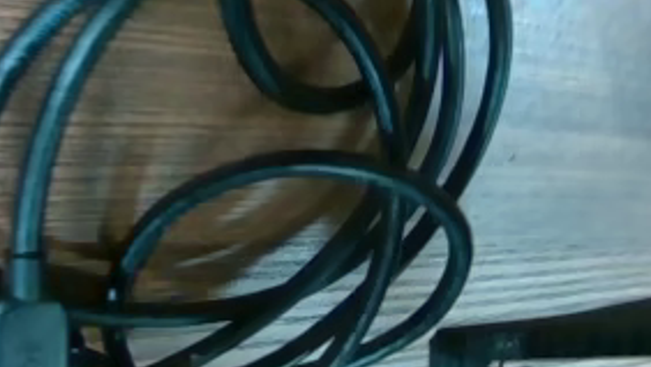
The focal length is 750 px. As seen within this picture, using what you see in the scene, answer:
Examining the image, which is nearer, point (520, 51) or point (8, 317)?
point (8, 317)

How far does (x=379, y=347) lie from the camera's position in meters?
0.218

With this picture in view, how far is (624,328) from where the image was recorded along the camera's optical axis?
6.98 inches

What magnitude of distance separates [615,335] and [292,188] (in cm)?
8.7

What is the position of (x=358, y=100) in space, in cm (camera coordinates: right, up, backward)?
(0.8, 2.1, -18.3)

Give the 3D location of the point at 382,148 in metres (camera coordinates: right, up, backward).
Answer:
(0.014, 0.009, -0.182)

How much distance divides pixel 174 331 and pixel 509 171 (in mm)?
108

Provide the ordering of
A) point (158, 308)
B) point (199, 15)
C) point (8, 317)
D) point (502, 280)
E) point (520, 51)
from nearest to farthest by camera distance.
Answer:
point (8, 317) < point (199, 15) < point (158, 308) < point (520, 51) < point (502, 280)

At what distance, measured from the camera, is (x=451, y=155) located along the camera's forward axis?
0.210 metres

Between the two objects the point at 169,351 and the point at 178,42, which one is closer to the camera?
the point at 178,42

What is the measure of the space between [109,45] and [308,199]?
0.066m

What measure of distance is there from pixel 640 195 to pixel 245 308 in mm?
155

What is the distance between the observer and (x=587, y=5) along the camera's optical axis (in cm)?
21.3

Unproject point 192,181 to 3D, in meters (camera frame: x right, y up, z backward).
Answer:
(-0.030, 0.001, -0.172)

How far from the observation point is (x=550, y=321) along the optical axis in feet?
0.612

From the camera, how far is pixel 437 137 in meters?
0.195

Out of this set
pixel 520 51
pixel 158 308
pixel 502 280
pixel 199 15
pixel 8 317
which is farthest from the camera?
pixel 502 280

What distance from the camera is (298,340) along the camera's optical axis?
7.72 inches

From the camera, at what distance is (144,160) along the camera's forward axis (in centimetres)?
17.1

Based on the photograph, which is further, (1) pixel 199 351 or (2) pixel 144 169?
(1) pixel 199 351

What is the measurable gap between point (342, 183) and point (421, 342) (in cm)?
7.2

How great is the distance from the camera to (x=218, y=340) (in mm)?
192

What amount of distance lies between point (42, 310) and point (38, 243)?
0.013 meters
